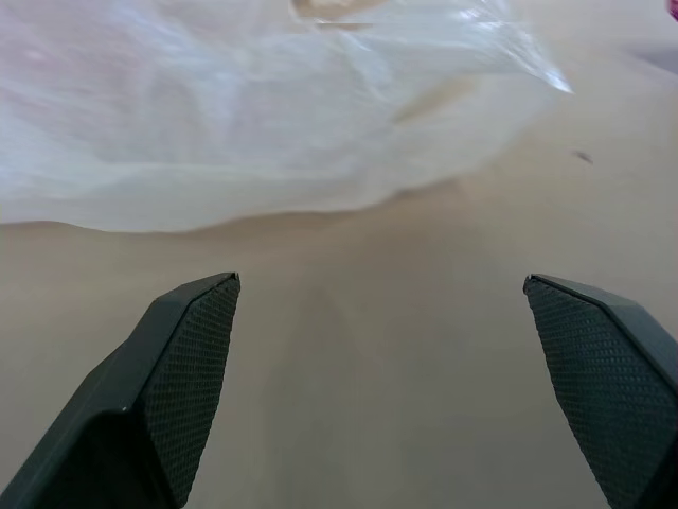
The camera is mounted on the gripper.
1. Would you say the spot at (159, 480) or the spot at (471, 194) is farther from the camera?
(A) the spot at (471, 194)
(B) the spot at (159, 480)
(A) the spot at (471, 194)
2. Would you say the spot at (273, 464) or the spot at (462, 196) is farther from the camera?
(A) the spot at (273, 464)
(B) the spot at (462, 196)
(B) the spot at (462, 196)
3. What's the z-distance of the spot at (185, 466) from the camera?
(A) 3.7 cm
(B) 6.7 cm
(B) 6.7 cm
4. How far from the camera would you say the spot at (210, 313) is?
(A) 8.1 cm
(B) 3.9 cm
(A) 8.1 cm
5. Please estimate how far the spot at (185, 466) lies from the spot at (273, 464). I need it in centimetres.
1.9 cm
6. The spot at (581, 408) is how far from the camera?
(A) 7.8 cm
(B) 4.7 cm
(A) 7.8 cm
